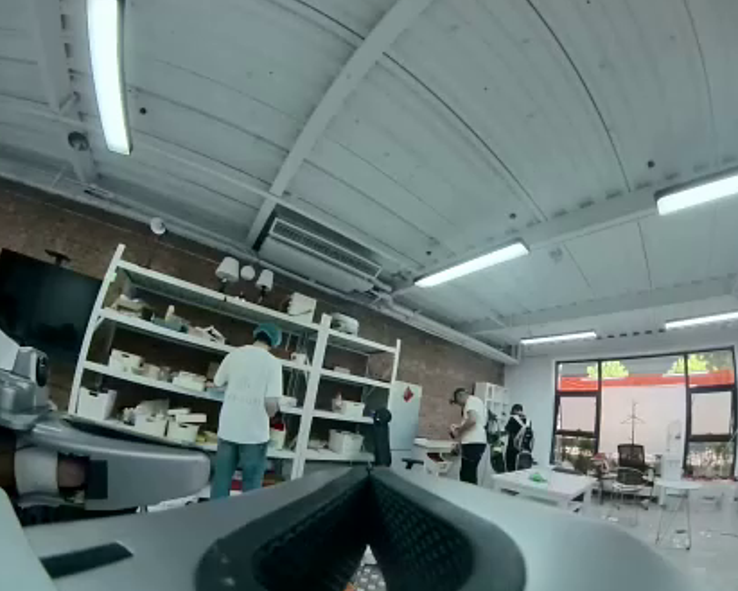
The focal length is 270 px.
<question>So is the surface at x=460, y=229 further from the camera than 6 m, would you say? Reply YES or NO.</question>
<answer>NO</answer>
<question>How far into the scene is the surface at x=448, y=241, counting from the camera? Answer in metres. Digits only.</question>
<answer>2.86</answer>
<question>Work out how far the surface at x=523, y=158 is from the camera's viewpoint. Answer in metres. Digits only.</question>
<answer>1.74</answer>
<question>Which is further into the scene, the surface at x=575, y=205 or the surface at x=385, y=279?</question>
<answer>surface at x=385, y=279</answer>
